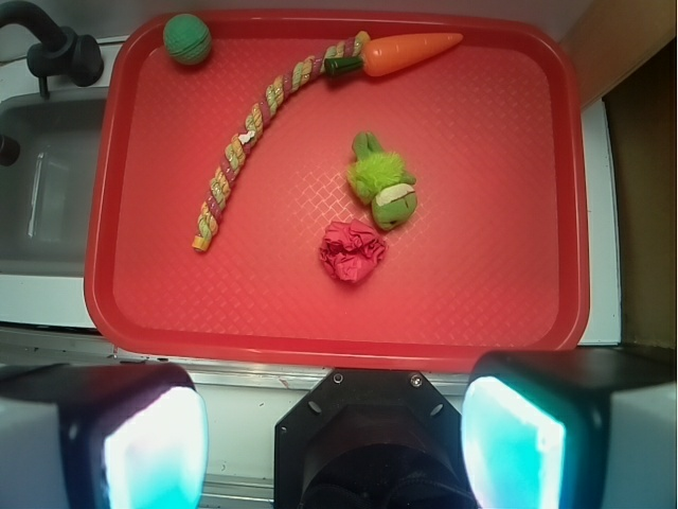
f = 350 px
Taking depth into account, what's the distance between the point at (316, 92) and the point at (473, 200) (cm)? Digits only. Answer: 16.4
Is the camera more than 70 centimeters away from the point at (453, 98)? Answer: No
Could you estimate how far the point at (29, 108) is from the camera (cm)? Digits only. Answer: 32.5
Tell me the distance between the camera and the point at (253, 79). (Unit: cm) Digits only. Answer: 30.8
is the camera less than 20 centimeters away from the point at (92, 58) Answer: No
